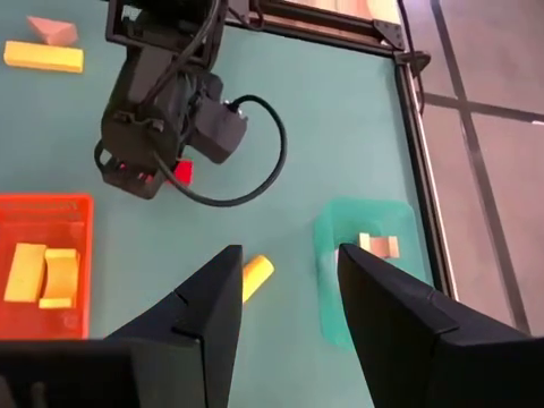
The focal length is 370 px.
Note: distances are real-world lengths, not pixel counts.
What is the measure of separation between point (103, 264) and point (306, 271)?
254 mm

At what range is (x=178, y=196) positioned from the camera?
48.1cm

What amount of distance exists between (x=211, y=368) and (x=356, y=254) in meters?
0.05

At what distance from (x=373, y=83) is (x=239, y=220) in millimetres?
365

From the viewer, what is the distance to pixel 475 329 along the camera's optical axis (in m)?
0.06

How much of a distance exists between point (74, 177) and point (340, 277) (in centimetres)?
43.7

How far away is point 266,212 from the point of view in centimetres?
51.2

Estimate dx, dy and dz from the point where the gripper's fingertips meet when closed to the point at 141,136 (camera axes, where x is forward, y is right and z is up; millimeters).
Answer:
(162, -105, 68)

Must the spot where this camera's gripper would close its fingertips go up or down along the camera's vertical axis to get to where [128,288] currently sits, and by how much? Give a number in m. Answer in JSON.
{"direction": "down", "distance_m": 0.080}

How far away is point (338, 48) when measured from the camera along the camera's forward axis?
2.177 feet

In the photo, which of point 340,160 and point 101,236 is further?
point 340,160

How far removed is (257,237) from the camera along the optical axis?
49.5 cm

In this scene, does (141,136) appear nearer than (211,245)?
Yes

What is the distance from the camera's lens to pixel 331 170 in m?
0.57

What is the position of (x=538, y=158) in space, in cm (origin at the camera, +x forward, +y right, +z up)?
(212.2, 152.3, 26.2)

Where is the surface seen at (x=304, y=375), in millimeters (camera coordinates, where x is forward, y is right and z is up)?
(450, 39, -209)

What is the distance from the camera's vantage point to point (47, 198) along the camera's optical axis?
0.38 meters

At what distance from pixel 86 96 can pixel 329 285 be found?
409 millimetres

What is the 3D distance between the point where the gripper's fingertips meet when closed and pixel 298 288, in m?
0.39

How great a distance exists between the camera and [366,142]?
0.61m

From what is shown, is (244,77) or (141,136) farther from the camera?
(244,77)

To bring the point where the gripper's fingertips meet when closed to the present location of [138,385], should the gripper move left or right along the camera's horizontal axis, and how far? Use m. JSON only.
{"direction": "left", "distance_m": 0.021}

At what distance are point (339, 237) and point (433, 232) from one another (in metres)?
0.16

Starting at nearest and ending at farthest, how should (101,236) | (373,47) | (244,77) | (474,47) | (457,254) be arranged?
1. (101,236)
2. (244,77)
3. (373,47)
4. (457,254)
5. (474,47)

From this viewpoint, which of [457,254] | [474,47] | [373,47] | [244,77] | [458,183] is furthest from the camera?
[474,47]

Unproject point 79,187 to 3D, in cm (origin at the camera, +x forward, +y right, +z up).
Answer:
(44.8, -23.6, 2.0)

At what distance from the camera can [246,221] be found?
0.50 m
